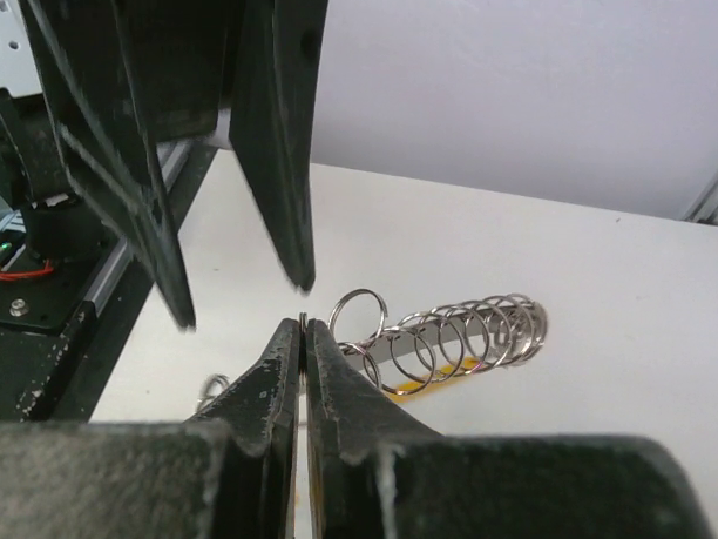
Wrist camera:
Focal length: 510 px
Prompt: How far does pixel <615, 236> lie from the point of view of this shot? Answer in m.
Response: 0.638 meters

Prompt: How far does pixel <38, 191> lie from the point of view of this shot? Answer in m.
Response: 0.348 meters

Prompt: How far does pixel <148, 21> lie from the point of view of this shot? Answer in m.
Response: 0.150 meters

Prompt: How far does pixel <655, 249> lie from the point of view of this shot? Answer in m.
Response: 0.631 meters

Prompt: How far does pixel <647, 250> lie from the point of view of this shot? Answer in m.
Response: 0.625 meters

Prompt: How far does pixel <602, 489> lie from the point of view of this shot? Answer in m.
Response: 0.033 meters

